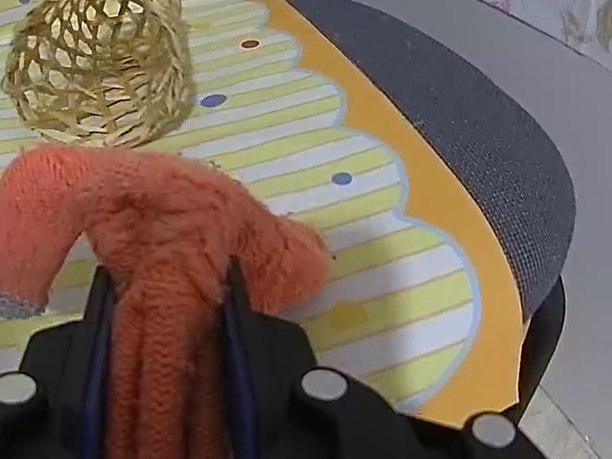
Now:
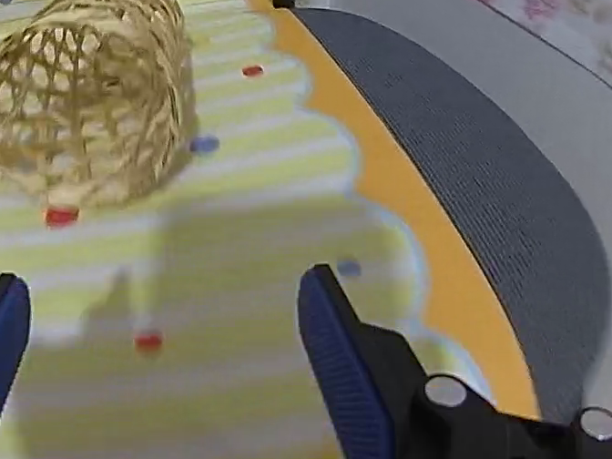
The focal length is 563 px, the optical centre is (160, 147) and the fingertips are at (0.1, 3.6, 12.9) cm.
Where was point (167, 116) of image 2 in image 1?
[177, 74]
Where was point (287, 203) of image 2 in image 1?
[284, 136]
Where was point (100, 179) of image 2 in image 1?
[125, 128]
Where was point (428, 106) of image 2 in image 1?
[405, 61]
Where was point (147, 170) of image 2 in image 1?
[166, 116]
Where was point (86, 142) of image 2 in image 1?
[110, 105]
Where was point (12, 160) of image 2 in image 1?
[47, 122]
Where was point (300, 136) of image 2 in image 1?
[294, 88]
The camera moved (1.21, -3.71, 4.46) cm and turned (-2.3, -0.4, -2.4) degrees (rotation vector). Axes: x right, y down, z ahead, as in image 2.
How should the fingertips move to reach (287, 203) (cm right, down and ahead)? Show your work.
In image 1: (284, 136)
Lens distortion: small
Without the rotation = (284, 136) rotated by (2.3, 0.4, 2.4) degrees = (289, 119)
Parallax in y = 119 − 203 = -84 px
Pixels from centre = 119 − 147 = -28 px
Depth = (focal length × move down − pixels from centre × move ahead) / parallax = (563 × (-3.71) − (-28) × 4.46) / (-84) = (-2088.73 − (-124.88)) / (-84) = -1963.85 / (-84) = 23.4 cm
Right of the camera = (x − centre x) × depth / focal length = (287 − 160) × 23.4 / 563 = 5.3 cm
Down from the camera = (y − centre y) × depth / focal length = (203 − 147) × 23.4 / 563 = 2.3 cm
Offset = (right, down, depth) − fingertips = (5.3, 2.3, 23.4) − (0.1, 3.6, 12.9) = (5.2, -1.3, 10.5) cm
Between the fingers? no
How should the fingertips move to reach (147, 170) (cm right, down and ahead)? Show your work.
In image 1: (166, 116)
Lens distortion: small
Without the rotation = (166, 116) rotated by (2.3, 0.4, 2.4) degrees = (172, 94)
Parallax in y = 94 − 170 = -76 px
Pixels from centre = 94 − 147 = -53 px
Depth = (focal length × move down − pixels from centre × move ahead) / parallax = (563 × (-3.71) − (-53) × 4.46) / (-76) = (-2088.73 − (-236.38)) / (-76) = -1852.35 / (-76) = 24.4 cm
Right of the camera = (x − centre x) × depth / focal length = (147 − 160) × 24.4 / 563 = -0.6 cm
Down from the camera = (y − centre y) × depth / focal length = (170 − 147) × 24.4 / 563 = 1.0 cm
Offset = (right, down, depth) − fingertips = (-0.6, 1.0, 24.4) − (0.1, 3.6, 12.9) = (-0.7, -2.6, 11.5) cm
Between the fingers? no
